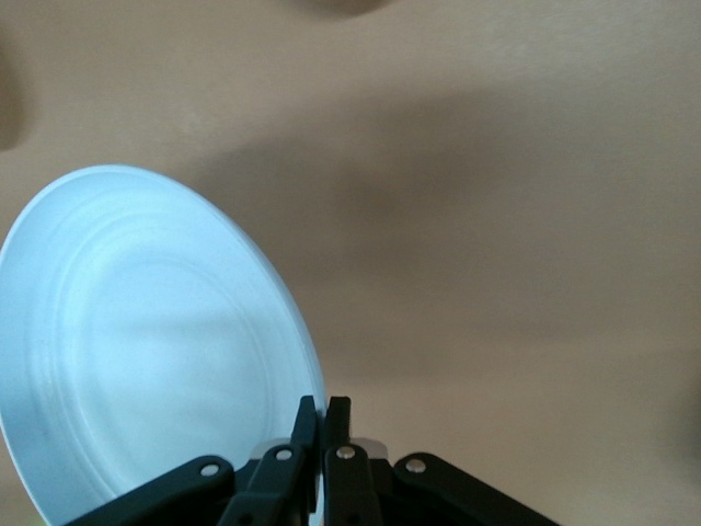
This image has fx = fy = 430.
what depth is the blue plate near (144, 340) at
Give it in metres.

The camera is 0.219 metres from the blue plate near (144, 340).

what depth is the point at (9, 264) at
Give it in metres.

The camera is 0.196 metres from the point at (9, 264).

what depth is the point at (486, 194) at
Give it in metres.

The camera is 0.324 metres from the point at (486, 194).

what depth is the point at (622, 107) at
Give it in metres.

The camera is 0.280 metres from the point at (622, 107).

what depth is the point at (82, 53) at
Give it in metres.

The camera is 0.362 metres from the point at (82, 53).

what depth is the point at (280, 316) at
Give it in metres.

The camera is 0.177 metres from the point at (280, 316).

